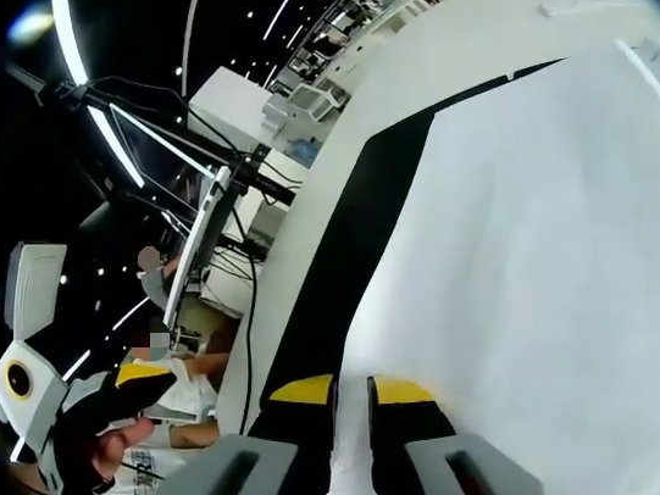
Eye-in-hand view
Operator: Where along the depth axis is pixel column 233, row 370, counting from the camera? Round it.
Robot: Around 32 cm
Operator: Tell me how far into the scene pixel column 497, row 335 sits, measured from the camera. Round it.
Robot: Around 7 cm
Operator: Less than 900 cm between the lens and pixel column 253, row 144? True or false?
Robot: True
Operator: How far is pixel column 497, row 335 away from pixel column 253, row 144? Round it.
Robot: Around 448 cm
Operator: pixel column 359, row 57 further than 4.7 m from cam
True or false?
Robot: False
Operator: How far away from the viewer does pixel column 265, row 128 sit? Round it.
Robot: Around 383 cm
